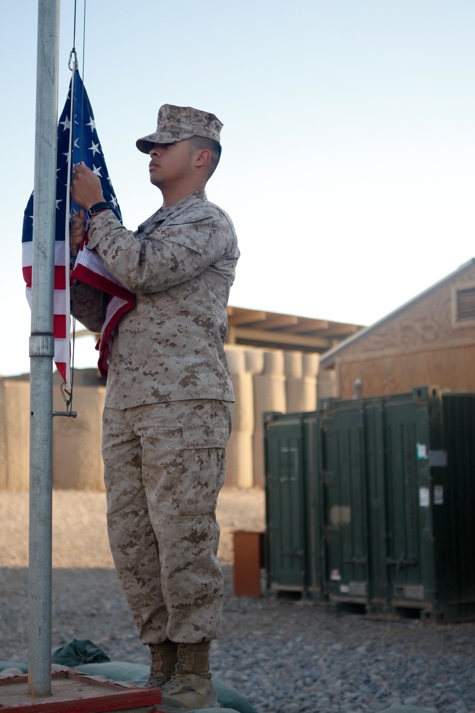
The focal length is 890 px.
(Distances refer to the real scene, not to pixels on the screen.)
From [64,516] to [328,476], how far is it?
708 cm

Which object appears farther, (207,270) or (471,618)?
(471,618)

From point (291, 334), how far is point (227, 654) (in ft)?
58.4

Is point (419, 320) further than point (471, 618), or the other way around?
point (419, 320)

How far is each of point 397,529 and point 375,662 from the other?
2010 mm

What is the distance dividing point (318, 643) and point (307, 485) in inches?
91.5

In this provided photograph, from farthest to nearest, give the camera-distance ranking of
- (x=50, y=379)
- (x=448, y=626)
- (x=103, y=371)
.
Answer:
(x=448, y=626) > (x=103, y=371) > (x=50, y=379)

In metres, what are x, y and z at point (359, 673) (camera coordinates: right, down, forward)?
(0.77, 1.99, 5.62)

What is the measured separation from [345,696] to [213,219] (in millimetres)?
3061

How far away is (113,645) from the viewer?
663cm

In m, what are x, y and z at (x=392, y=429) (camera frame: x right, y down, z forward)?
(1.39, 0.66, 8.03)

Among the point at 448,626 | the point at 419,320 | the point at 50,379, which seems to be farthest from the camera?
the point at 419,320

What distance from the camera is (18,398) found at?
15460 mm

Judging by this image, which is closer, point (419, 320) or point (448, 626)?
point (448, 626)

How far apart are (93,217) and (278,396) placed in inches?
642

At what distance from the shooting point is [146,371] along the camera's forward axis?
299 cm

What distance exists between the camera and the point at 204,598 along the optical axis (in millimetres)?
2925

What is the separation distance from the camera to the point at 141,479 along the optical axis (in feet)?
9.96

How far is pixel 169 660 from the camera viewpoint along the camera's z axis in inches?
122

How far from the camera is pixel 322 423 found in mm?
8817

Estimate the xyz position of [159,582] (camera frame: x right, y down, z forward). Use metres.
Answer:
(-0.27, 0.77, 3.04)

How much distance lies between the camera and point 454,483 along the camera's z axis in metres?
7.76

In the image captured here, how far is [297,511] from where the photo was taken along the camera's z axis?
29.9ft
